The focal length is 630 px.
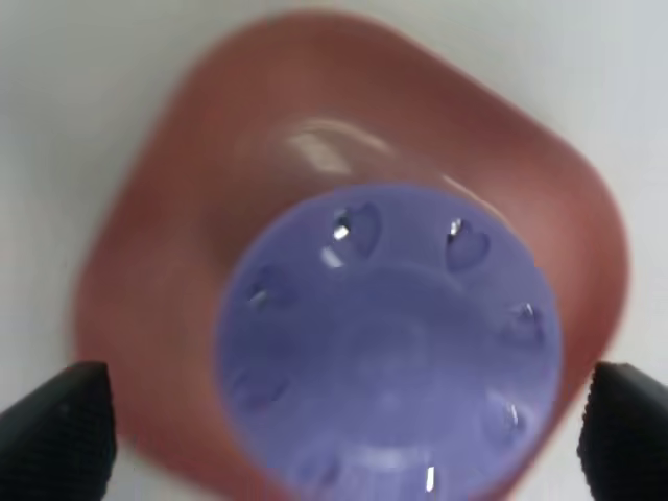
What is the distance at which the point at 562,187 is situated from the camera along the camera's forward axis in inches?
7.52

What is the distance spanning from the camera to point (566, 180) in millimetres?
191

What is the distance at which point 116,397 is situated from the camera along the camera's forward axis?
18.8 centimetres

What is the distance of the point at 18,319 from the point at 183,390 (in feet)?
0.171

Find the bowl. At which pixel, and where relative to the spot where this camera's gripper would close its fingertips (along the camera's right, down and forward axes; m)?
[210,137], offset (-0.040, -0.065, 0.065)

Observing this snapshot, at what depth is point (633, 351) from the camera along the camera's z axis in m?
0.195

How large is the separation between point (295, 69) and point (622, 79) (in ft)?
0.314

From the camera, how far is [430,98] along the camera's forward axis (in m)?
0.186

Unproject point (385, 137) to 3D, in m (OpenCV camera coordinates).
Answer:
(0.016, -0.035, 0.187)

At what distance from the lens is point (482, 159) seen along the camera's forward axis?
189 millimetres

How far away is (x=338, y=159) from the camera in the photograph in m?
0.186

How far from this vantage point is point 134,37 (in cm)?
17.9

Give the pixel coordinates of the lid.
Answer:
(391, 346)

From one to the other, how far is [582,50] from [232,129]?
105 mm

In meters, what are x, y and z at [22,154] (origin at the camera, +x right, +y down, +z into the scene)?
(-0.088, -0.028, 0.181)
